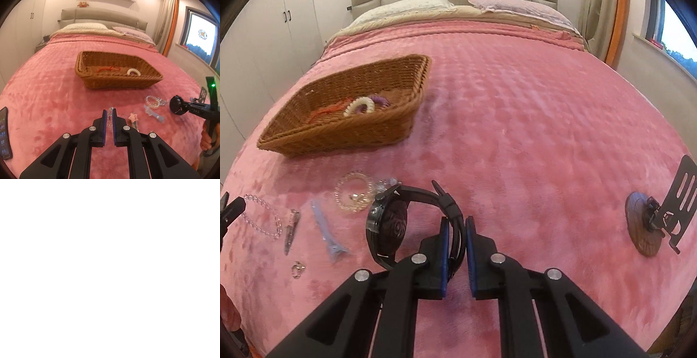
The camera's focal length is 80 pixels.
Input: How far is it from the wicker basket seen at column 123, row 81 over to the spot at column 75, row 27?
[A] 2481 mm [B] 1141 mm
Output: [B]
Input: From the camera, how far is the wicker basket seen at column 123, row 81?
[A] 108 mm [B] 444 mm [C] 53 mm [D] 219 mm
Output: [D]
Input: Checking: how far is the pink star clip seen at column 132, row 117 from my camera right now?
[A] 314 mm [B] 111 mm [C] 187 mm
Output: [C]
